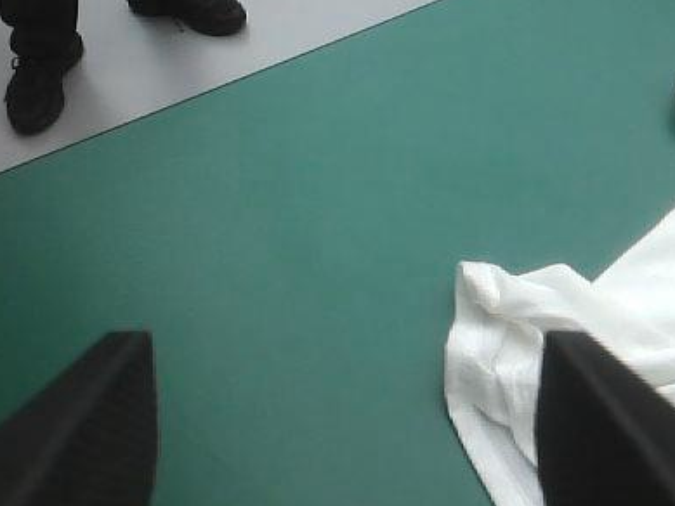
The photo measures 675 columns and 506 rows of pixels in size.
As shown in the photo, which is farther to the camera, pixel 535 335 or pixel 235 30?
pixel 235 30

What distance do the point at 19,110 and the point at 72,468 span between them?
1794 mm

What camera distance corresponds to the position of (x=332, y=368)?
55.9cm

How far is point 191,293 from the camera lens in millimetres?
598

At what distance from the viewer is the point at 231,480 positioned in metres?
0.52

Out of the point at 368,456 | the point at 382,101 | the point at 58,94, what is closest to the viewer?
the point at 368,456

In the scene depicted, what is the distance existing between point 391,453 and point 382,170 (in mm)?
219

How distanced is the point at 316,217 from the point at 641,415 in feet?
1.76

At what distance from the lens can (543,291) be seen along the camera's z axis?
56.4 centimetres

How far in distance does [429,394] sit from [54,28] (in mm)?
1438

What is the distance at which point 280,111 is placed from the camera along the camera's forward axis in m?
0.69

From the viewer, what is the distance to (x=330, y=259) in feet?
1.99

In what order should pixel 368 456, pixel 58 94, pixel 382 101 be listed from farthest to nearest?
pixel 58 94 → pixel 382 101 → pixel 368 456

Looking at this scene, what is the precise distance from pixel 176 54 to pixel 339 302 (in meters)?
1.40

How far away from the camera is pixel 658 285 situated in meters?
0.57

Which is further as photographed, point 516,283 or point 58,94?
point 58,94

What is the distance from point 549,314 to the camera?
0.55 metres

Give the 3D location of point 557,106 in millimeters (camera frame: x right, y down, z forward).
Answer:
(175, -116, 673)

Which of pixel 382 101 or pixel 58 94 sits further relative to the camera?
pixel 58 94

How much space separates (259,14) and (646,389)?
1.90 meters

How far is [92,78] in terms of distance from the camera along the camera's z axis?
183.1 centimetres

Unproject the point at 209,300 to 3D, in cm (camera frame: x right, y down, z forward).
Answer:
(-8.8, 3.2, 59.4)

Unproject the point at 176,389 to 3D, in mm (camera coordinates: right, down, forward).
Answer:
(-102, 86, 559)
